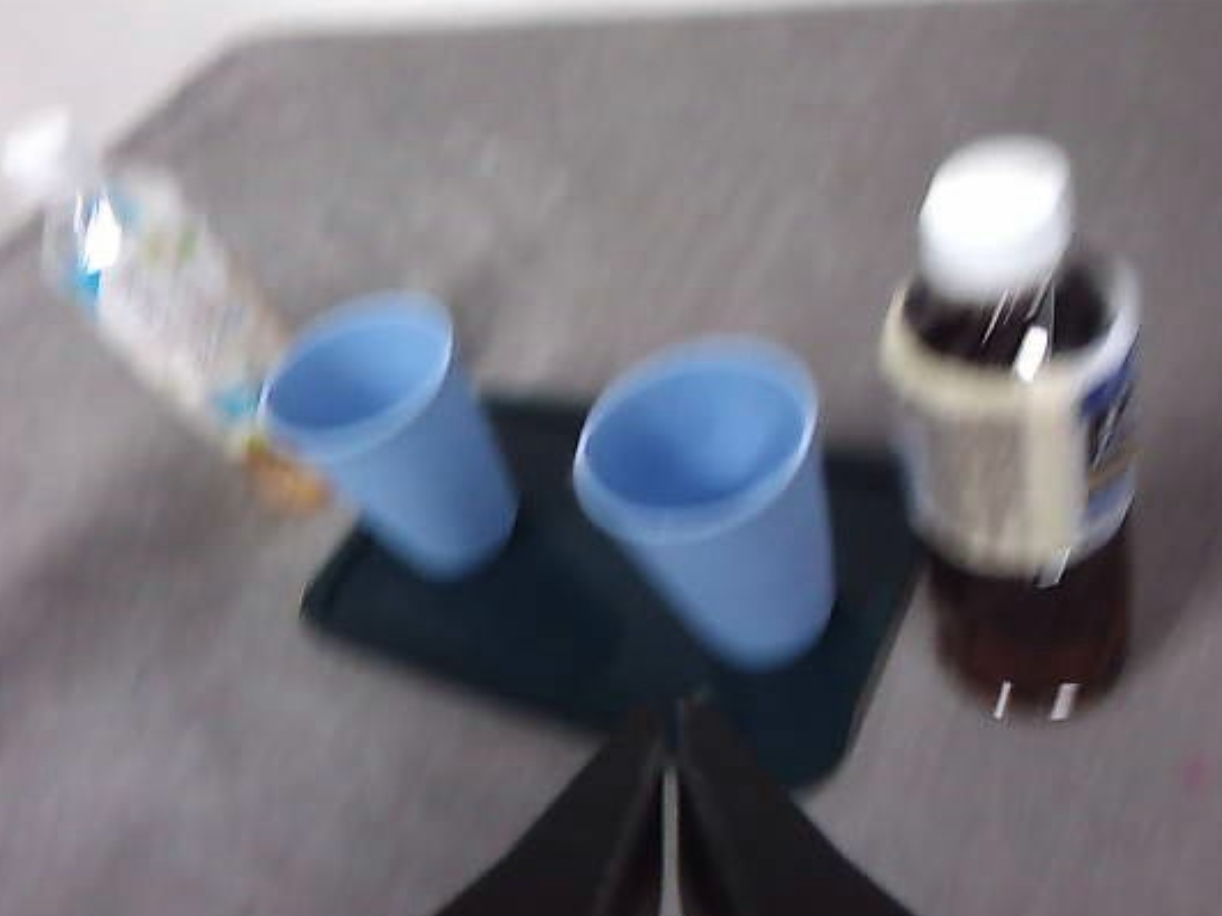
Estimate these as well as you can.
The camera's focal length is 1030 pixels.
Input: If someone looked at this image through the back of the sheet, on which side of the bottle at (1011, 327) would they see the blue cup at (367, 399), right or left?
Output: right
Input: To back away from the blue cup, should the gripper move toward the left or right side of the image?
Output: right
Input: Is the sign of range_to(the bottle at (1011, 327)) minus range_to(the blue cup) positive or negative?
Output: negative
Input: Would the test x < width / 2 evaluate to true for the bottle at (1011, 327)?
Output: no
